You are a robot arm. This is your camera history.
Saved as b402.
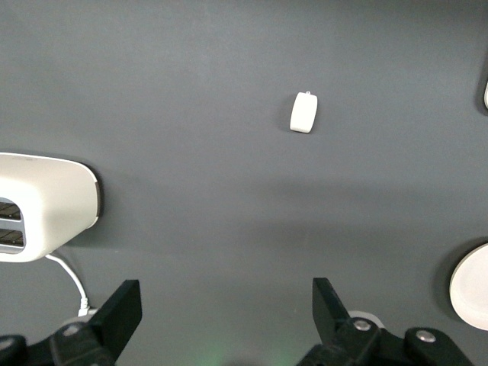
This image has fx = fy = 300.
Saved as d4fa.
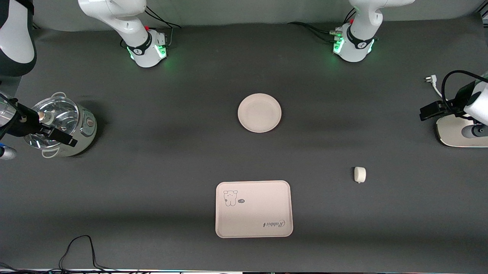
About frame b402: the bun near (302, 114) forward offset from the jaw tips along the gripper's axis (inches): 13.2
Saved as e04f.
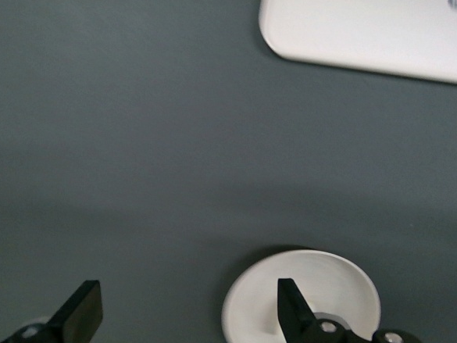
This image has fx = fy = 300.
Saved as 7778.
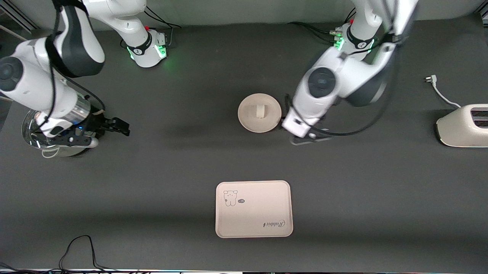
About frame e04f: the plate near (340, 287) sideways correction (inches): 7.2 to the right
